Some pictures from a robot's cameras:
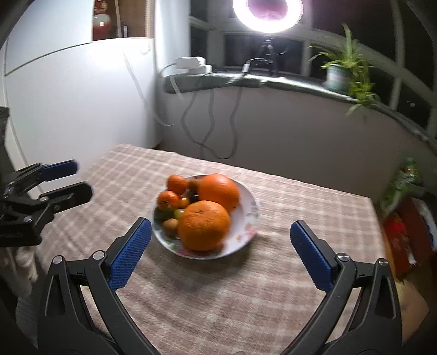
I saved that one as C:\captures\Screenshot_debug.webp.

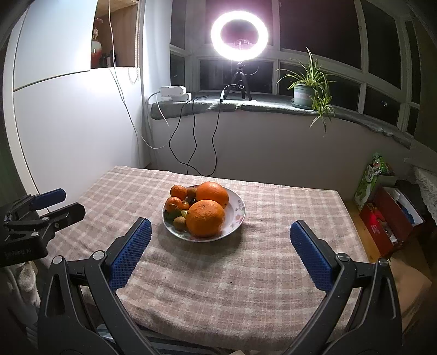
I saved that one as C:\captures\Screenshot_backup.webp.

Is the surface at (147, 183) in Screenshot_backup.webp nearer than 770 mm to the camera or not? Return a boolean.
True
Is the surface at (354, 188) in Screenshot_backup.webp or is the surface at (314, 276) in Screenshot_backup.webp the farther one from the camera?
The surface at (354, 188) in Screenshot_backup.webp, by depth.
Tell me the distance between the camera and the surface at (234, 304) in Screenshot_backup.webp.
Somewhere near 198 mm.
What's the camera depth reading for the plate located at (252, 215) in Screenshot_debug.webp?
262 mm from the camera.
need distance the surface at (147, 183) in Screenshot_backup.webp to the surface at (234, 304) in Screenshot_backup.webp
Approximately 413 mm.
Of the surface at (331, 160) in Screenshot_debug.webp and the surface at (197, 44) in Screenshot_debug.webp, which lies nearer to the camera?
Looks like the surface at (331, 160) in Screenshot_debug.webp.
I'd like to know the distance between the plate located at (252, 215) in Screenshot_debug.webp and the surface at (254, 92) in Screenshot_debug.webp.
Around 462 mm, point to point.
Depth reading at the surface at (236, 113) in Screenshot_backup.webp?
I'd estimate 677 mm.
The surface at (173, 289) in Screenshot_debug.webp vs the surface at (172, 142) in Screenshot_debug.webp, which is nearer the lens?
Closer: the surface at (173, 289) in Screenshot_debug.webp
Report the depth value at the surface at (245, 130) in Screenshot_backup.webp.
Maybe 706 mm.
